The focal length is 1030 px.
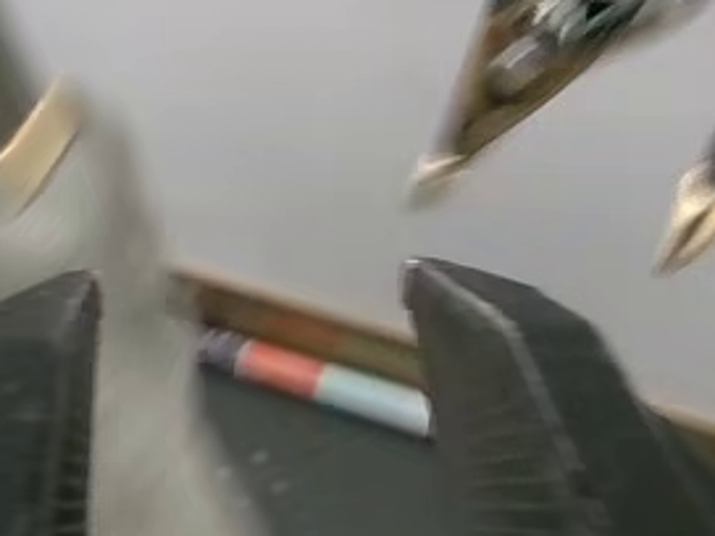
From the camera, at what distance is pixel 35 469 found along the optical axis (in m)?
0.067

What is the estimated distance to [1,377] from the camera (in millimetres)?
75

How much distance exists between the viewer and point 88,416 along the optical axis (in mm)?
80

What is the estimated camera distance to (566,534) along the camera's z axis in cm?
7.1

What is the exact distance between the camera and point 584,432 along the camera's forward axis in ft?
0.246
